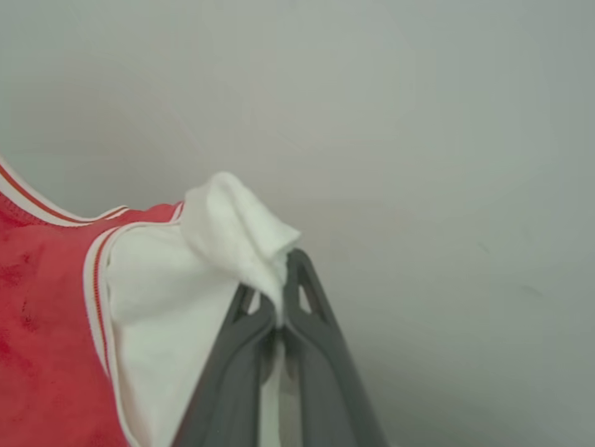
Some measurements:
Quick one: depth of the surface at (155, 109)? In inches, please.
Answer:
Roughly 15.5 in.
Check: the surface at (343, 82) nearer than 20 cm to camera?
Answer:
No.
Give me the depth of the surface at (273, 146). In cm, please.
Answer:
Approximately 37.9 cm.
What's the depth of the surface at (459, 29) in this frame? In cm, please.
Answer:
The depth is 29.0 cm.
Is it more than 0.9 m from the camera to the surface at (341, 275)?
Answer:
No.
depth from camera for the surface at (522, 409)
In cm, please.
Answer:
It's 46.0 cm away.
